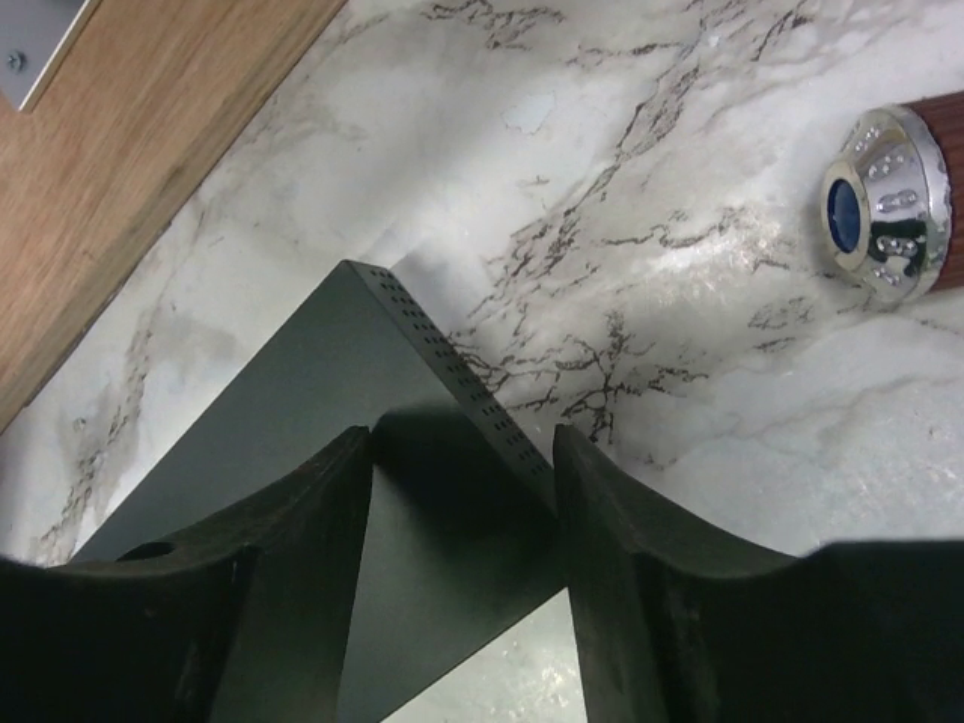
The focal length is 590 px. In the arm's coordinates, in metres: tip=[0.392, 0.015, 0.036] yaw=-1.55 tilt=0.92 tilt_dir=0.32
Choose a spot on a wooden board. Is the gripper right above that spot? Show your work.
Wooden board: pixel (161, 82)
Going straight down, the gripper lands at: (461, 442)
Gap right in the image ≈ -0.105 m
Gap up in the image ≈ 0.112 m
Image right, in the arm's axes = (cos(yaw), sin(yaw)) = (cos(-1.55), sin(-1.55)) = (0.021, -1.000)
Image up, in the arm's axes = (-sin(yaw), cos(yaw)) = (1.000, 0.021)
Move = gap right · image right + gap up · image up = -0.105 · (0.021, -1.000) + 0.112 · (1.000, 0.021) = (0.110, 0.107) m
Target = tip + move = (0.392, 0.015) + (0.110, 0.107) = (0.502, 0.122) m
Length of the move = √(0.110² + 0.107²) = 0.153 m
Lined up (within 0.02 m)? 0.153 ≥ 0.02, so no
